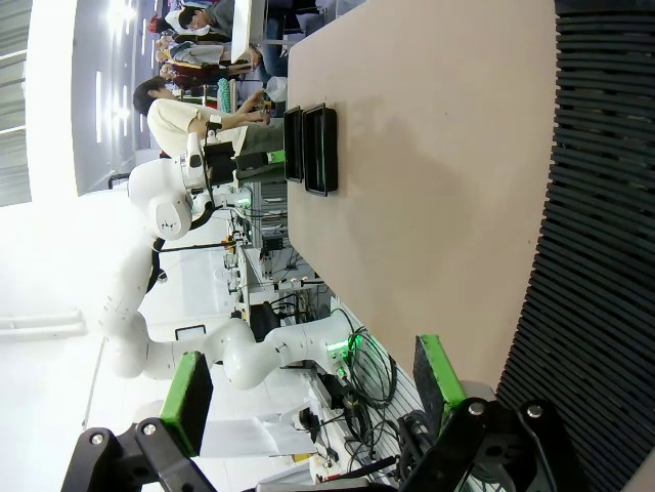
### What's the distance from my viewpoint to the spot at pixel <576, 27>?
That's 20.3 cm.

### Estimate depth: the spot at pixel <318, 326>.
Depth: 111.2 cm.

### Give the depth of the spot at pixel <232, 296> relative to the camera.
264.7 cm, roughly.

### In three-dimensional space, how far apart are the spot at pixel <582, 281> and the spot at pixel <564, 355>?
It comes to 6.8 cm.

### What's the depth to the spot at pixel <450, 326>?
About 45.3 cm.

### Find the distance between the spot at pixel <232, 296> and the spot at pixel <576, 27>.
I get 264.5 cm.

